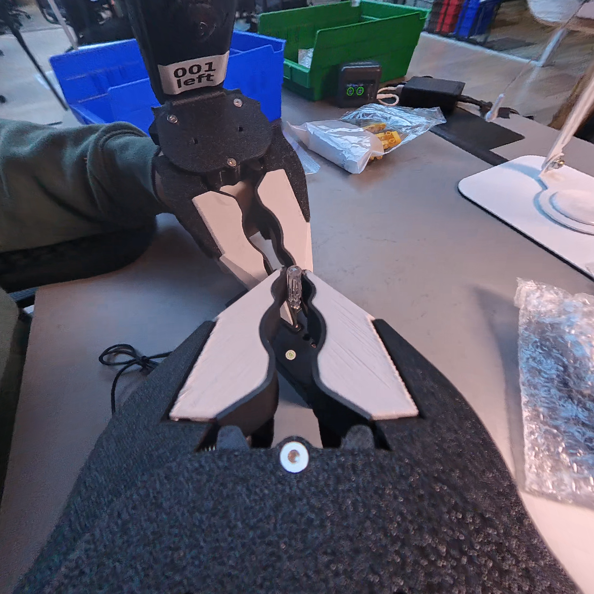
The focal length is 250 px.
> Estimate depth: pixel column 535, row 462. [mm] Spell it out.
one hundred fifty-four millimetres
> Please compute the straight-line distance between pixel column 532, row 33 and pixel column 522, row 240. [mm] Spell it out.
five thousand six hundred thirty-eight millimetres
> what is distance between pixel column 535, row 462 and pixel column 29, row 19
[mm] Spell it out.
six thousand four hundred eighty-five millimetres
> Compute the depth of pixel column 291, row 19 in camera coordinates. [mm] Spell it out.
five hundred forty-four millimetres
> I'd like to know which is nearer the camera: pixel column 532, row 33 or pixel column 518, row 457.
pixel column 518, row 457
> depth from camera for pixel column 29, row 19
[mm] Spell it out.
three thousand four hundred eighty-three millimetres
